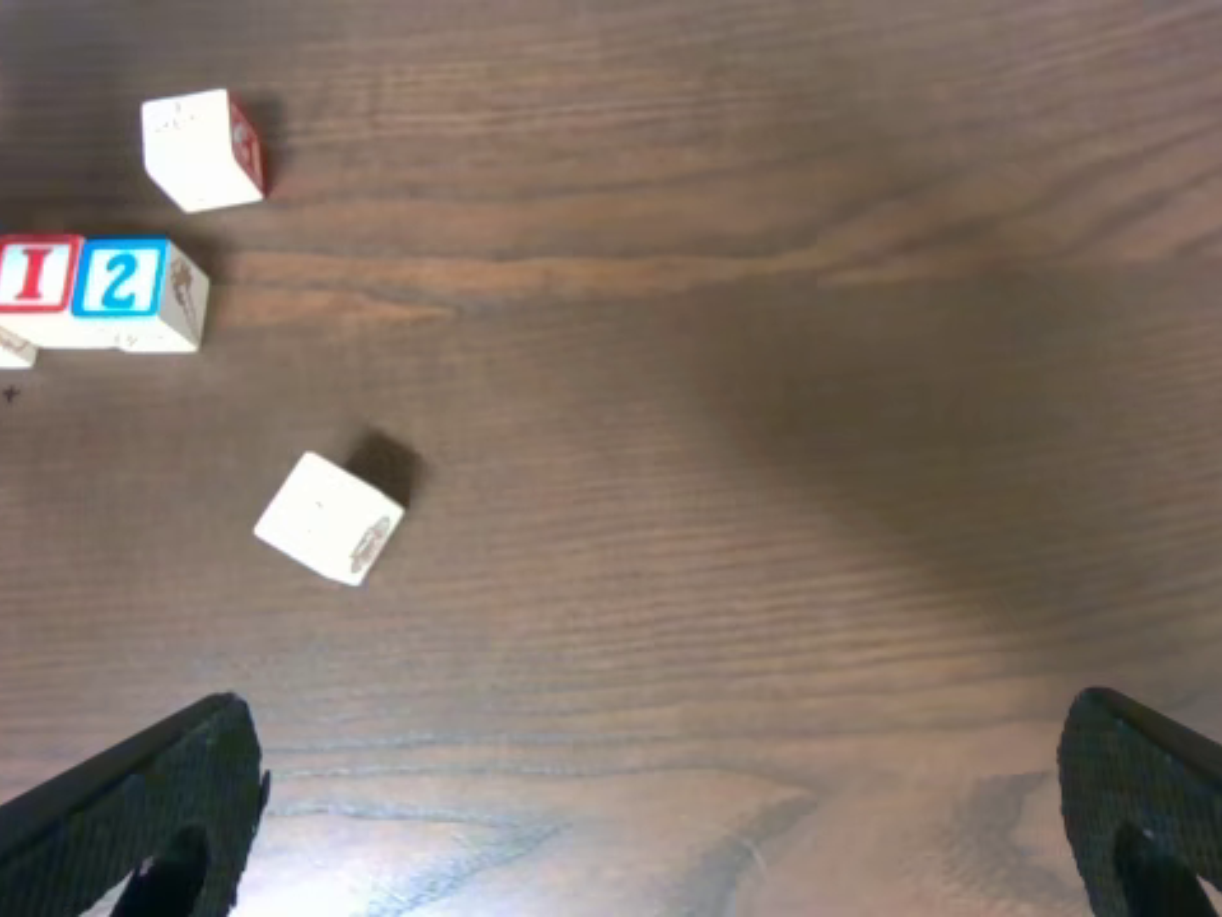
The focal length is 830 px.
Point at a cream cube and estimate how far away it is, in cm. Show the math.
Position in the image: (329, 518)
Endpoints: (279, 490), (379, 550)
Size in the image = sqrt((379 - 279)^2 + (550 - 490)^2) = 117 px
Physical size: about 3.7 cm
Depth = focal length * physical size / size in the image = 830 * 3.7 / 117 = 26.2 cm
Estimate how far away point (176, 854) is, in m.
0.086
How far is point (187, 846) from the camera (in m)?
0.087
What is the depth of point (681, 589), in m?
0.284
